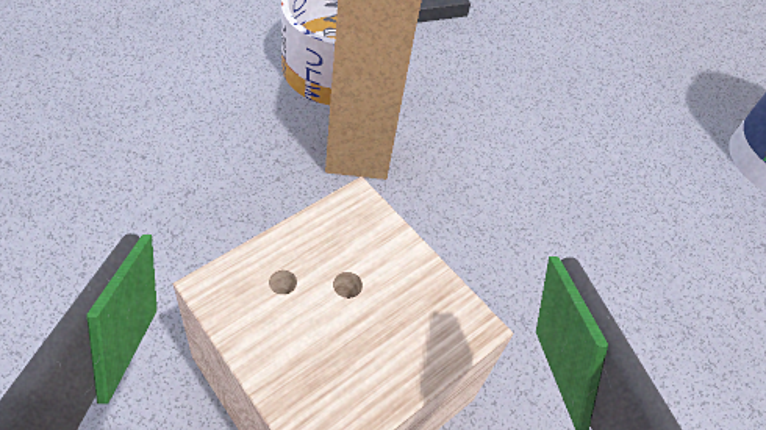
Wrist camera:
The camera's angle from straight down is 36°.
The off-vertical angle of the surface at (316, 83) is 0°.
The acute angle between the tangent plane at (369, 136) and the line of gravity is 0°.
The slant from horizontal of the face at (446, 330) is 0°.
